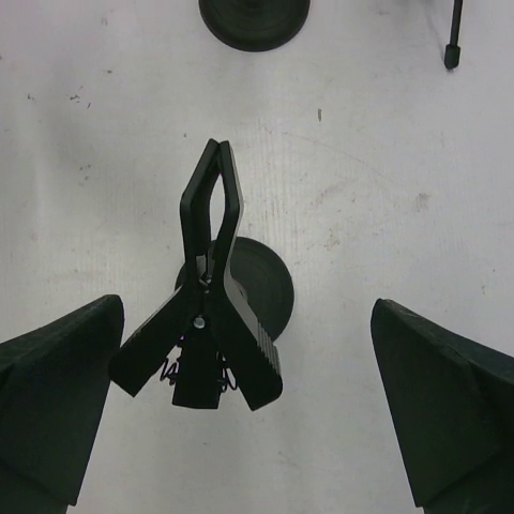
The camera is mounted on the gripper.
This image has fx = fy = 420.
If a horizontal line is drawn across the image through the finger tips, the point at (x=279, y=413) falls below it.
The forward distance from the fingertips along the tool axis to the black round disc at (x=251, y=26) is 13.6 inches.
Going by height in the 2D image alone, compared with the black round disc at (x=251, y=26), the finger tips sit lower.
